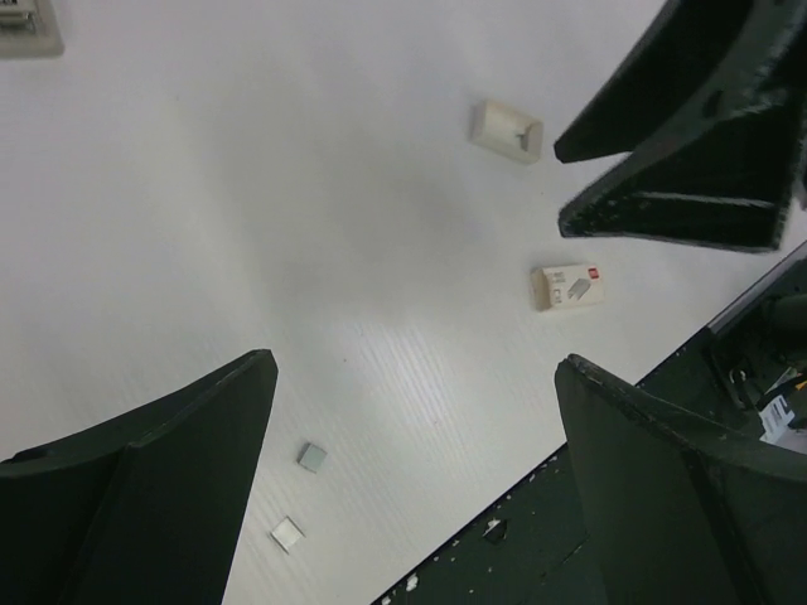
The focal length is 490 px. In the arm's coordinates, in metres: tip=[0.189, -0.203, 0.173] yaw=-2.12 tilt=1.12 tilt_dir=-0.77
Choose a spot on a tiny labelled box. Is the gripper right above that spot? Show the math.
Tiny labelled box: pixel (570, 286)
Going straight down, the gripper lands at: (306, 383)
Offset right in the image ≈ 0.185 m
Offset up in the image ≈ 0.072 m
Image right, in the arm's axes = (cos(yaw), sin(yaw)) = (cos(-2.12), sin(-2.12)) = (-0.522, -0.853)
Image up, in the arm's axes = (-sin(yaw), cos(yaw)) = (0.853, -0.522)
Move = offset right × image right + offset up × image up = 0.185 × (-0.522, -0.853) + 0.072 × (0.853, -0.522) = (-0.035, -0.195) m
Goal = tip + move = (0.189, -0.203) + (-0.035, -0.195) = (0.154, -0.398) m
Length of the move = √((-0.035)² + (-0.195)²) = 0.198 m
Lined up (within 0.02 m)? 0.198 ≥ 0.02, so no
